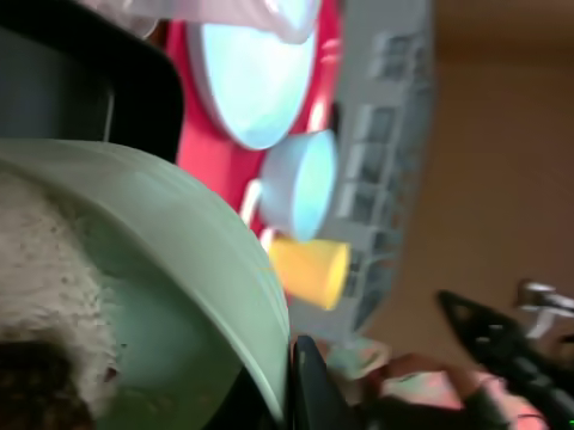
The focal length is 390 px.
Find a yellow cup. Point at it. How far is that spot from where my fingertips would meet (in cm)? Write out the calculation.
Where the fingertips would meet: at (284, 353), depth ≈ 9.5 cm
Yellow cup: at (310, 263), depth ≈ 39.6 cm
Forward = object depth − fingertip depth = 39.6 − 9.5 = 30.1 cm
Right of the fingertips ≈ 2.3 cm
Down from the fingertips ≈ 1.4 cm
Total distance = √(forward² + right² + down²) = √(30.1² + 2.3² + 1.4²) = 30.2 cm
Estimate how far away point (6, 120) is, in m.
0.159
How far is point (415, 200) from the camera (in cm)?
92.8
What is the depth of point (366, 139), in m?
0.504
